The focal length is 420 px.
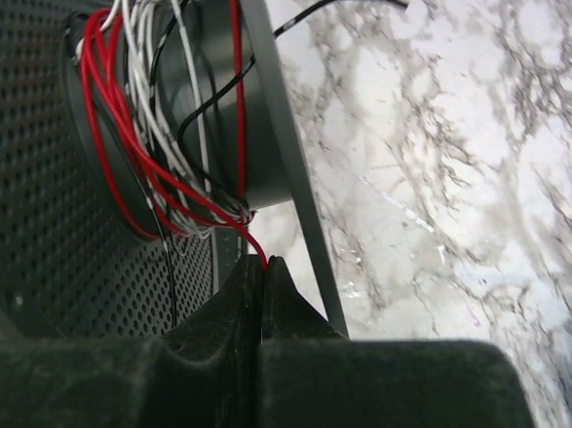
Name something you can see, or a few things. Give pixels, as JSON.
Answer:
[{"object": "red cable", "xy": [155, 171]}]

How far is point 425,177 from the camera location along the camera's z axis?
0.419 meters

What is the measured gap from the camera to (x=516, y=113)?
45.2 centimetres

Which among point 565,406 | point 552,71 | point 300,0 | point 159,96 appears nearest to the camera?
point 159,96

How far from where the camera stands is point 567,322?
1.170ft

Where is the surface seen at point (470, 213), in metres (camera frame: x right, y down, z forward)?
(0.174, 0.000, 0.402)

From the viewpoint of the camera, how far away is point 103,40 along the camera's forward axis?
0.125 m

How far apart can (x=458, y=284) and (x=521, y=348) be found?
69 millimetres

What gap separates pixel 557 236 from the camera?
39.0 cm

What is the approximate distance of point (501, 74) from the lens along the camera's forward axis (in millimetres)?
476

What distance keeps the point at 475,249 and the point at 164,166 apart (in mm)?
333

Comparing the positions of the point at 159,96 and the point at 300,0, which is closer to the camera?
the point at 159,96

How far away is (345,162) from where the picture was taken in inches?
16.80

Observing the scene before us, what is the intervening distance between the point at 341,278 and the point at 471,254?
121mm

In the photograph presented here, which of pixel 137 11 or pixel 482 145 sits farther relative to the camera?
pixel 482 145

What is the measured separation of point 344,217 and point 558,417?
0.231 meters

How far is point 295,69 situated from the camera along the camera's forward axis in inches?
18.98

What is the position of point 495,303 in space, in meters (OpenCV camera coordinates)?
(0.180, 0.077, 0.365)
